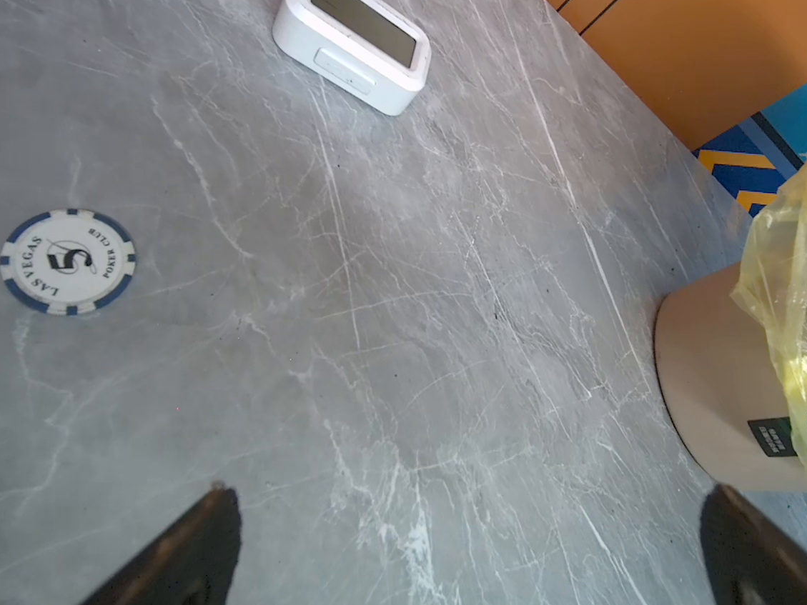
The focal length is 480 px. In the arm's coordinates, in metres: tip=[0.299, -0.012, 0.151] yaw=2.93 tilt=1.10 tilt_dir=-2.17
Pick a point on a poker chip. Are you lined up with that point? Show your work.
Poker chip: at (68, 259)
Going straight down, the gripper lands at: (261, 525)
Offset right in the image ≈ -0.090 m
Offset up in the image ≈ 0.084 m
Image right, in the arm's axes = (cos(yaw), sin(yaw)) = (cos(2.93), sin(2.93)) = (-0.978, 0.210)
Image up, in the arm's axes = (-sin(yaw), cos(yaw)) = (-0.210, -0.978)
Move = offset right × image right + offset up × image up = -0.090 × (-0.978, 0.210) + 0.084 × (-0.210, -0.978) = (0.070, -0.101) m
Goal = tip + move = (0.299, -0.012) + (0.070, -0.101) = (0.369, -0.113) m
Length of the move = √(0.070² + (-0.101)²) = 0.123 m
Lined up (within 0.02 m)? 0.123 ≥ 0.02, so no
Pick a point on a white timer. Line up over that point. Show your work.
White timer: at (339, 30)
Going straight down, the gripper lands at: (261, 525)
Offset right in the image ≈ -0.013 m (measured parallel to the ground, though from here the point appears right of the landing spot)
Offset up in the image ≈ 0.227 m
Image right, in the arm's axes = (cos(yaw), sin(yaw)) = (cos(2.93), sin(2.93)) = (-0.978, 0.210)
Image up, in the arm's axes = (-sin(yaw), cos(yaw)) = (-0.210, -0.978)
Move = offset right × image right + offset up × image up = -0.013 × (-0.978, 0.210) + 0.227 × (-0.210, -0.978) = (-0.035, -0.225) m
Goal = tip + move = (0.299, -0.012) + (-0.035, -0.225) = (0.264, -0.237) m
Length of the move = √((-0.035)² + (-0.225)²) = 0.228 m
Lined up already (within 0.02 m)? 0.228 ≥ 0.02, so no
